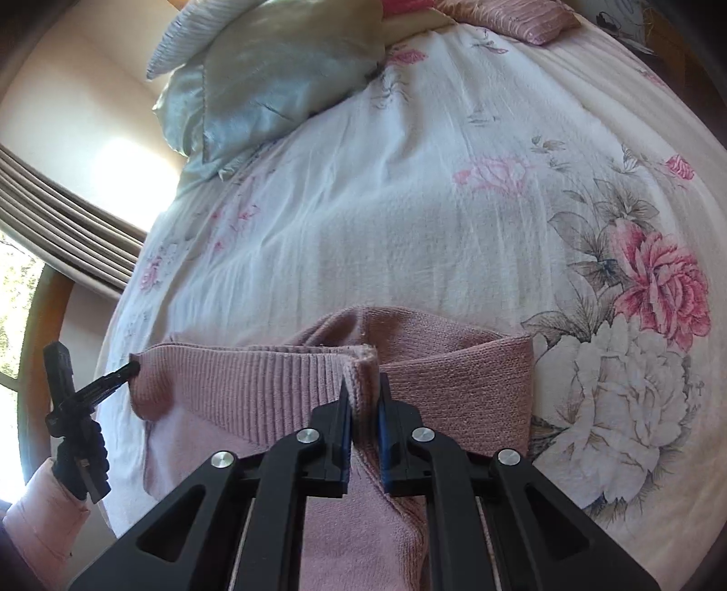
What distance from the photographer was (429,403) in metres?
0.160

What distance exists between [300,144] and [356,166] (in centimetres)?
16.2

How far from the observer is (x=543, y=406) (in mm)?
141

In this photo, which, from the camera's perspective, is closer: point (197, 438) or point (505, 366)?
point (505, 366)

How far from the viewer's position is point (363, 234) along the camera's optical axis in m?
0.242

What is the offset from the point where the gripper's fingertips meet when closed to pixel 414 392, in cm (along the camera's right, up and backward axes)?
(3.1, -1.5, -3.7)

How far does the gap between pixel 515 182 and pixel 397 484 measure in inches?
9.17

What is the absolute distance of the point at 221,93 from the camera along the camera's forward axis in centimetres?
40.3

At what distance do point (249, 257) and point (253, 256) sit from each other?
0.013m

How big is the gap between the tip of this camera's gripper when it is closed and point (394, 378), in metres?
0.049

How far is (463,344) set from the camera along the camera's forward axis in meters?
0.175

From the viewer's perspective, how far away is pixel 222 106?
1.378 feet

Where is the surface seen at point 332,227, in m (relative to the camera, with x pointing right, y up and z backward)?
(-0.030, 0.079, -0.260)

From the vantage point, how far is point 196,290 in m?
0.376

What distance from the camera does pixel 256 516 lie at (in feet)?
0.148

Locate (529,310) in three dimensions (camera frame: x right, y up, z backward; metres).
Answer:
(0.113, -0.001, -0.166)

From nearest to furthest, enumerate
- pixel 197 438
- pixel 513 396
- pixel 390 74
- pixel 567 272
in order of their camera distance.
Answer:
1. pixel 513 396
2. pixel 567 272
3. pixel 197 438
4. pixel 390 74

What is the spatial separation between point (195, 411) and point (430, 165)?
364 millimetres

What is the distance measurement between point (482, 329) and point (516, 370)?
0.142 feet

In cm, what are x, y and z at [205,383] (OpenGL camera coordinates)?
(-15.3, -7.2, -23.3)

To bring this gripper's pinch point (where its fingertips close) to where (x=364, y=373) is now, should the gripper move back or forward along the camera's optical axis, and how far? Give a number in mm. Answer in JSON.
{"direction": "back", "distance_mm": 21}

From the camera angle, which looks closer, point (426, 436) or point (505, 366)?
point (426, 436)

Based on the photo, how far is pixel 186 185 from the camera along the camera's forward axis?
612 mm

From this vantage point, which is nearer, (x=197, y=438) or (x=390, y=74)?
(x=197, y=438)

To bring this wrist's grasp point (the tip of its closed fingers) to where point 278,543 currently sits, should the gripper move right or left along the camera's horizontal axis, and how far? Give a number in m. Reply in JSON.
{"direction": "left", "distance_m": 0.018}

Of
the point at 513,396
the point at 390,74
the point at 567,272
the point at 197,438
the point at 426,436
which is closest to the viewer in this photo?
the point at 426,436

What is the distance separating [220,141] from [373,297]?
0.533m
